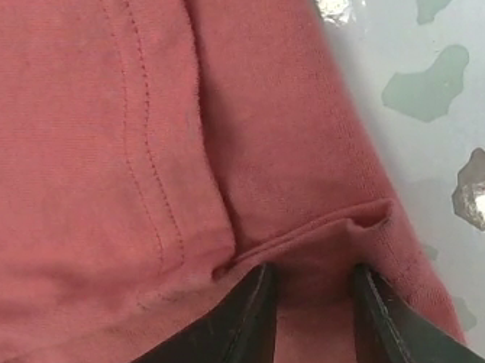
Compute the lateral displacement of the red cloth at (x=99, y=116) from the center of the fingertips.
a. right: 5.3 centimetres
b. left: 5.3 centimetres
b
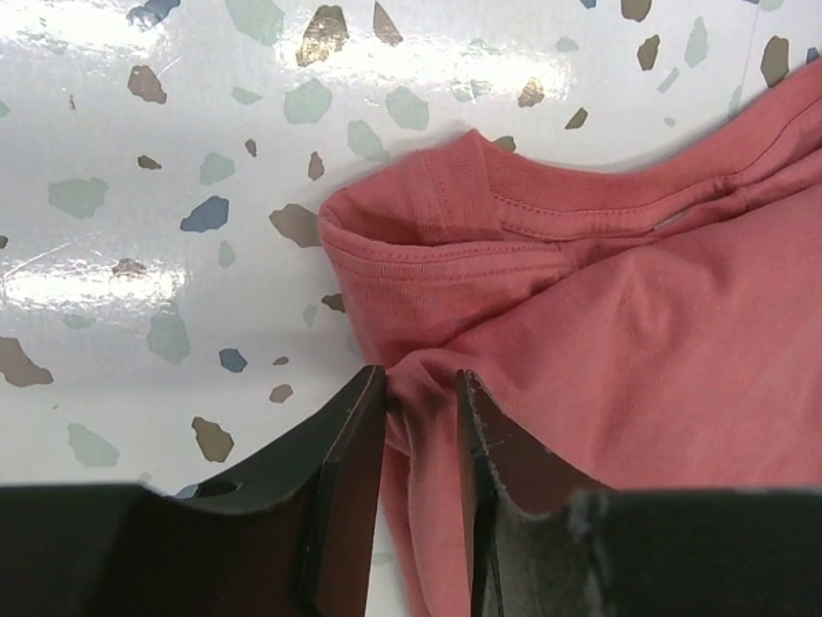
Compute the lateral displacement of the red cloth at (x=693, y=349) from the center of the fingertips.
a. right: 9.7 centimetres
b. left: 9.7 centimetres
a
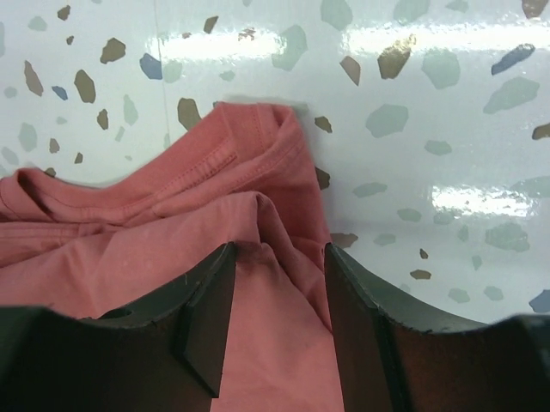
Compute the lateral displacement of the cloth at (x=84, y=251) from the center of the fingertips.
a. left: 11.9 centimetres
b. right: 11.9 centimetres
a
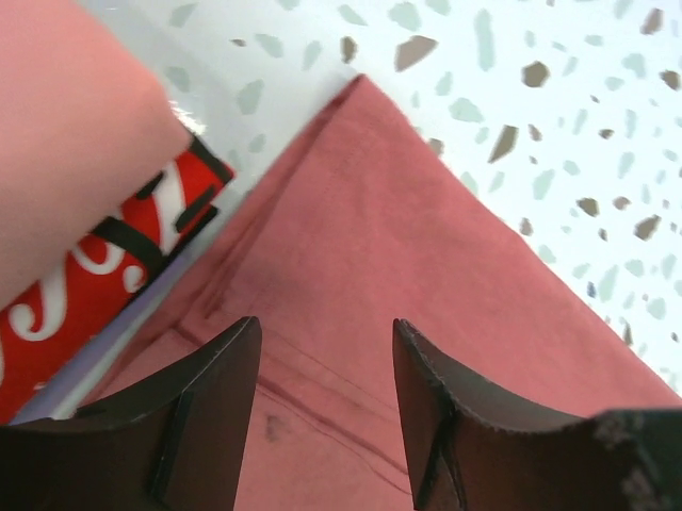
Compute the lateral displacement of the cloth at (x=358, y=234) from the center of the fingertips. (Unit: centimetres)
Right: 1.4 centimetres.
